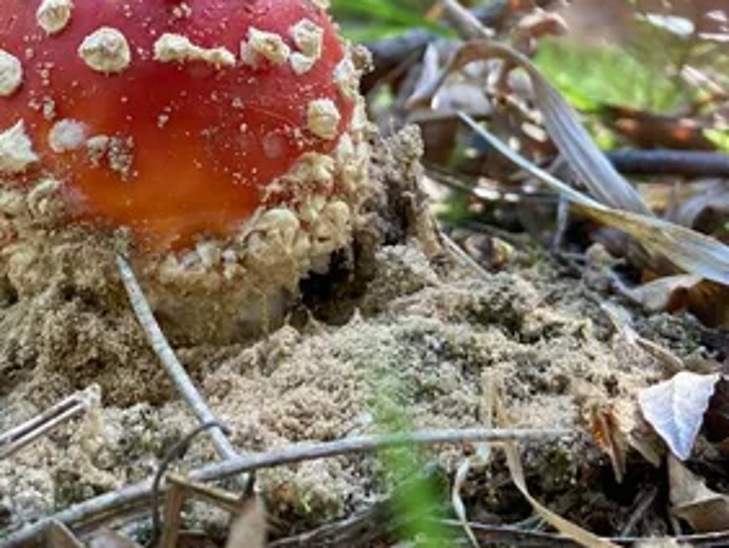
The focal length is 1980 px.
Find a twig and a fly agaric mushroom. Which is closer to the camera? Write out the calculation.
Twig: pixel (252, 466), depth ≈ 24.3 cm
Fly agaric mushroom: pixel (156, 109), depth ≈ 27.7 cm
Compare the depths: 24.3 < 27.7
Answer: twig
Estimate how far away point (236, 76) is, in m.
0.281
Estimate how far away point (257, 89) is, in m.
0.282
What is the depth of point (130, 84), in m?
0.277
